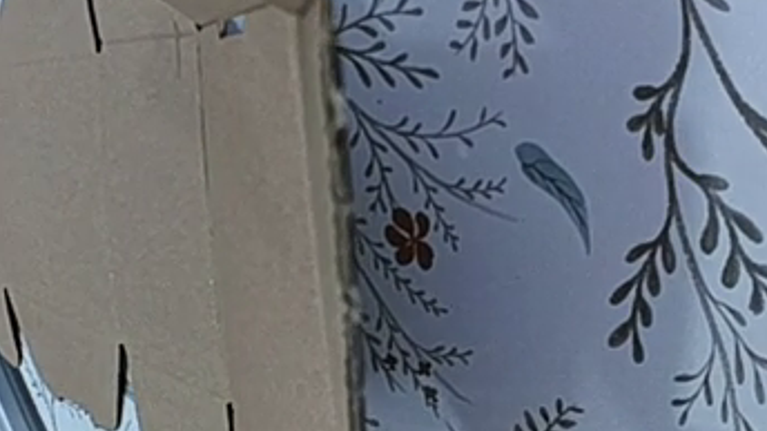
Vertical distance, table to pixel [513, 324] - 0.0 centimeters
